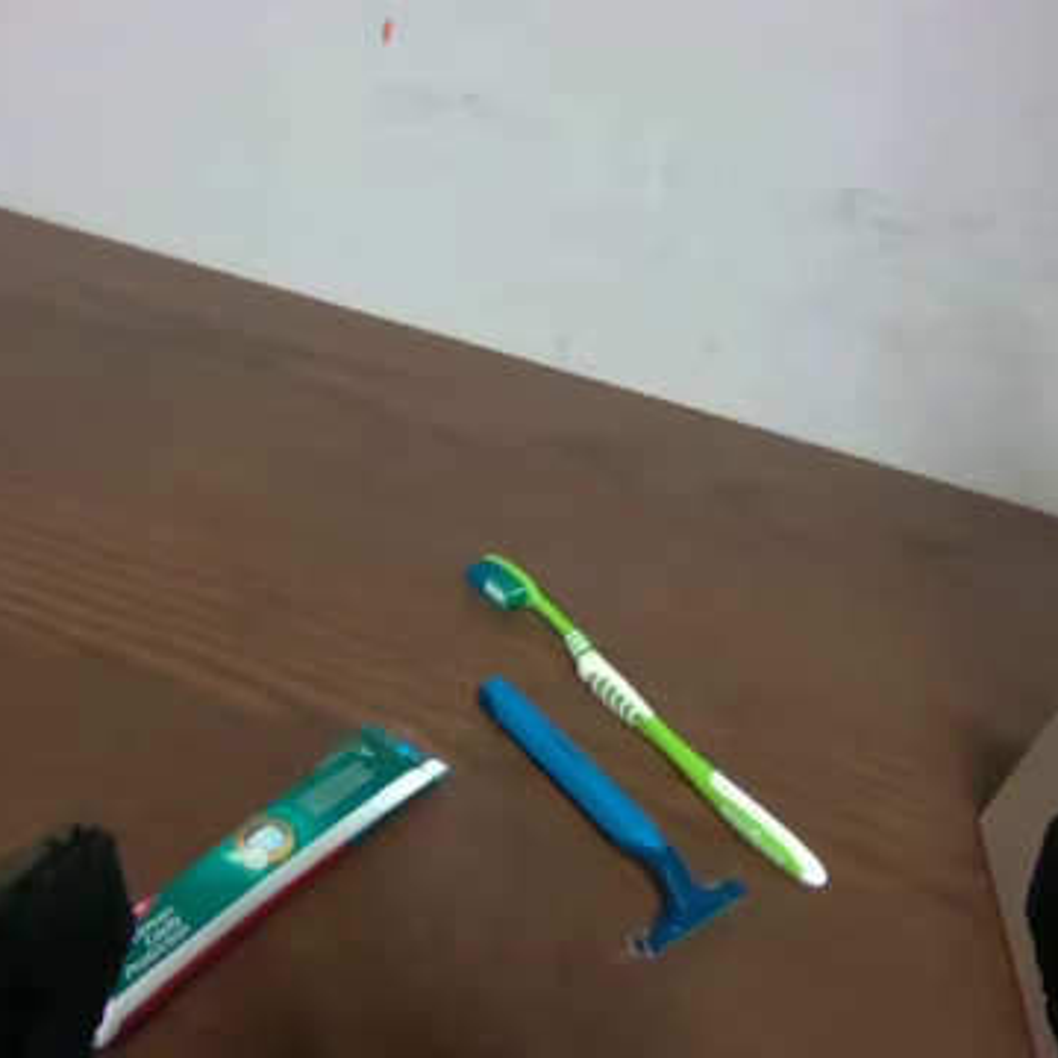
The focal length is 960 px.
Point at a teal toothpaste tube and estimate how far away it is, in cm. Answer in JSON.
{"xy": [377, 774], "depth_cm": 29.6}
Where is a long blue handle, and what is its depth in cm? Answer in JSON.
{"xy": [618, 818], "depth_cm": 30.0}
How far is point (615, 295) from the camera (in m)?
0.589
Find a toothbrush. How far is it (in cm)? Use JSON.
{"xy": [501, 583], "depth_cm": 39.8}
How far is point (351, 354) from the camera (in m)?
0.567
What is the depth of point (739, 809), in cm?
32.5
